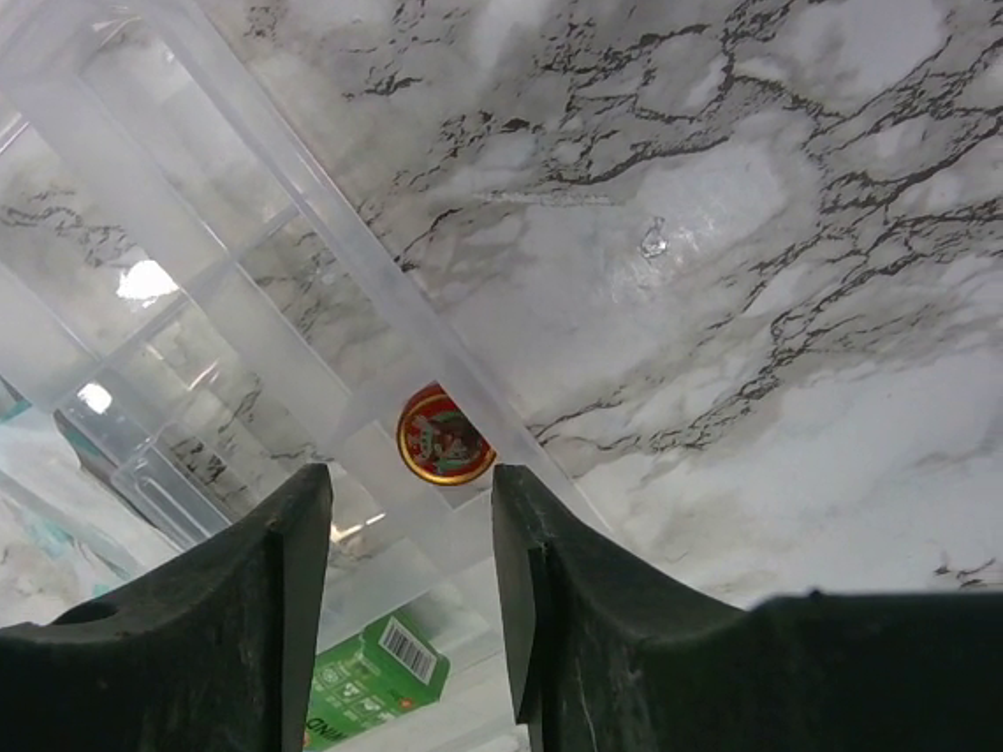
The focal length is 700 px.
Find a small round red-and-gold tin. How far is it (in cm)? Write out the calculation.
Location: (444, 434)
Opposite edges: (407, 405), (469, 481)
Size in pixels = sqrt((469 - 407)^2 + (481 - 405)^2) = 98 px
Real size: about 2.4 cm
Depth = focal length * real size / size in pixels = 700 * 2.4 / 98 = 17.1 cm
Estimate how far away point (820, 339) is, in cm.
16.8
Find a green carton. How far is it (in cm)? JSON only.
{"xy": [373, 671], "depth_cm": 18.9}
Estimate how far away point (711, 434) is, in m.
0.180
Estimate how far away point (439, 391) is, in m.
0.170
